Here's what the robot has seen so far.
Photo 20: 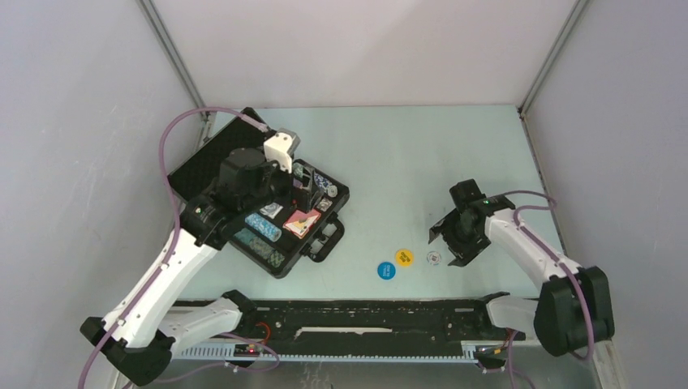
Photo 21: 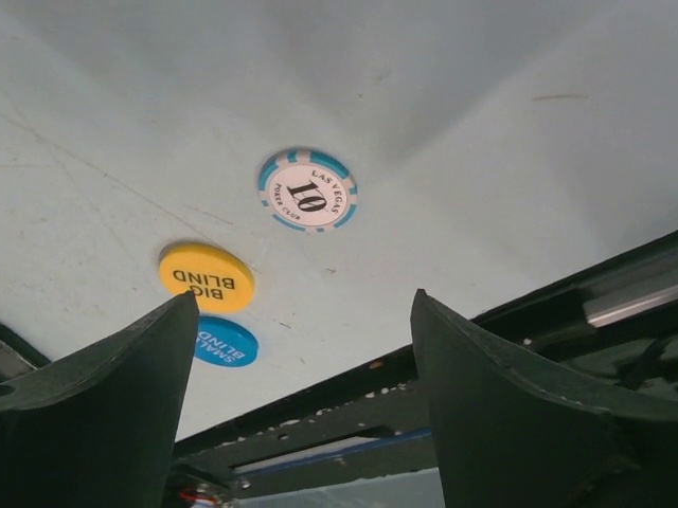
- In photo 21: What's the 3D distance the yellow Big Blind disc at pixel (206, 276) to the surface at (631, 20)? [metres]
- Approx. 0.192 meters
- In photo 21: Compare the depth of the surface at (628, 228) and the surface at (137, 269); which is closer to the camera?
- The surface at (628, 228)
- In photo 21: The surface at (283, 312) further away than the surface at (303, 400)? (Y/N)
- N
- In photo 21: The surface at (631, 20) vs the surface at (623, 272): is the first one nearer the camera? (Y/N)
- Y
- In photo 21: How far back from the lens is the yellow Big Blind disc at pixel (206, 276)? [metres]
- Approx. 0.227 meters
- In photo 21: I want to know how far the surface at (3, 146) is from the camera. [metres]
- Approx. 0.186 meters
